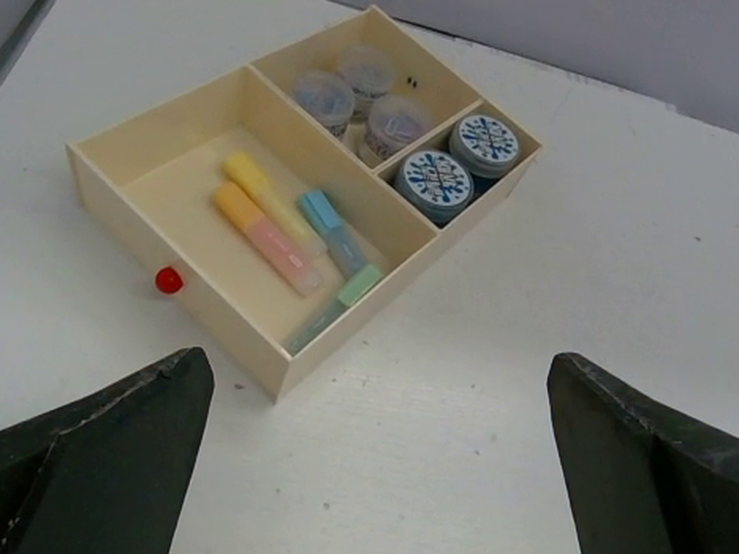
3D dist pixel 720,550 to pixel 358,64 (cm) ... 59
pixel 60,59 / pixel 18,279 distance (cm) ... 24
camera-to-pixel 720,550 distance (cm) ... 7
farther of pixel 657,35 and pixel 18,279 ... pixel 657,35
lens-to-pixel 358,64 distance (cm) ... 60
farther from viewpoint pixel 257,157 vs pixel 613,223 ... pixel 613,223
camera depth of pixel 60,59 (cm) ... 58
